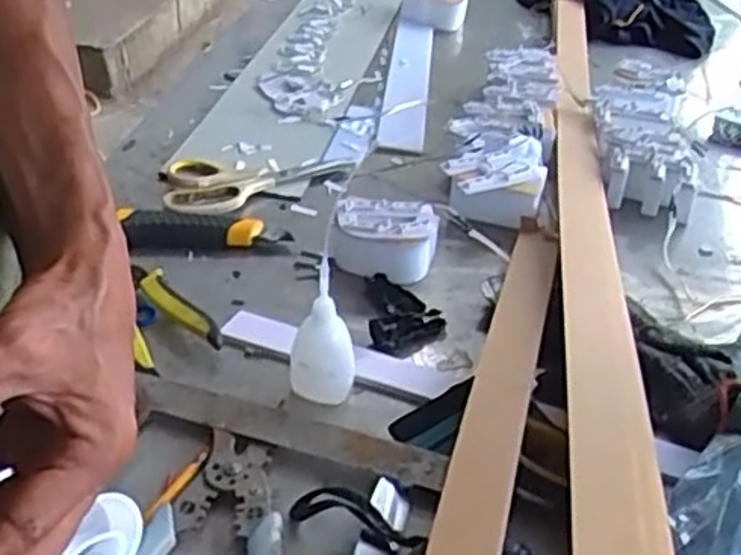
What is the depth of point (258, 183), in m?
0.801
